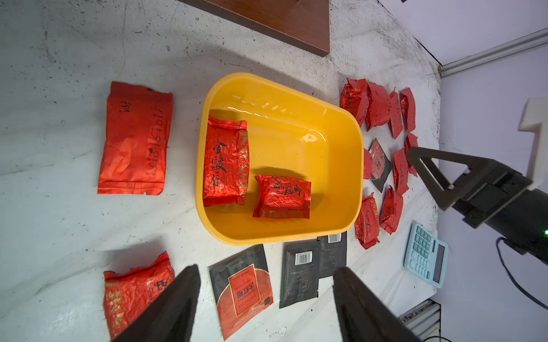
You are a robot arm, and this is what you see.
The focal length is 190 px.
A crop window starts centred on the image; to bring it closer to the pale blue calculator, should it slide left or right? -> right
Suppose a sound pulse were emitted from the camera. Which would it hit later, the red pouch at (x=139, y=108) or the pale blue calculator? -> the pale blue calculator
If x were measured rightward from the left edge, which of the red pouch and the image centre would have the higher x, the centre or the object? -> the centre
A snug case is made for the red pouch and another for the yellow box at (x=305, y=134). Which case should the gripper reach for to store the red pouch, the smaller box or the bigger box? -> the smaller box
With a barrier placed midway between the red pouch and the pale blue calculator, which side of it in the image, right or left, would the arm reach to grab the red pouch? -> left
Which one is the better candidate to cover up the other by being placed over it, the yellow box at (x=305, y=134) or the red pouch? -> the yellow box
